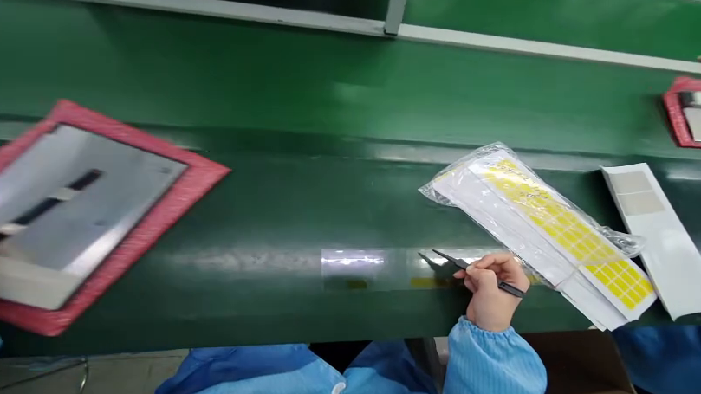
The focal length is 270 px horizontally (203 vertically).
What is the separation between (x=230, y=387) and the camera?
1.044ft

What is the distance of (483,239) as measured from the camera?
0.35 m

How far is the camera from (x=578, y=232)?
34.5 cm

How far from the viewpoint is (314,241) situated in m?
0.33

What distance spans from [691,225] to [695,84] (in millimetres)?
366

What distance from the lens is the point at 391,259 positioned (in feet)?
1.07

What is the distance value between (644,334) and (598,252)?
1.255ft

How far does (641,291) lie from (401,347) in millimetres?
382

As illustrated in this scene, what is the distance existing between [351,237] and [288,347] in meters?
0.22

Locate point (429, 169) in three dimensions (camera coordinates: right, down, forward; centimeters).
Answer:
(11.6, -5.1, 39.1)

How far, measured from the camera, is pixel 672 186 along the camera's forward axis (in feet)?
1.36

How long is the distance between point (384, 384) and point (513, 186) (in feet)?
1.35

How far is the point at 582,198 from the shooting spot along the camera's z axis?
1.296 ft

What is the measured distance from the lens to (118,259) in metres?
0.31

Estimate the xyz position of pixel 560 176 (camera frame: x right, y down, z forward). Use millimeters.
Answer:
(333, -44, 407)

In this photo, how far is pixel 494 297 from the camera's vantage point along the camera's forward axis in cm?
24.9

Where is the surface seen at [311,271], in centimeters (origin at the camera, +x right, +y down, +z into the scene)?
(-4.7, 12.2, 32.1)

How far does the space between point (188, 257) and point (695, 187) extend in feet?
2.56
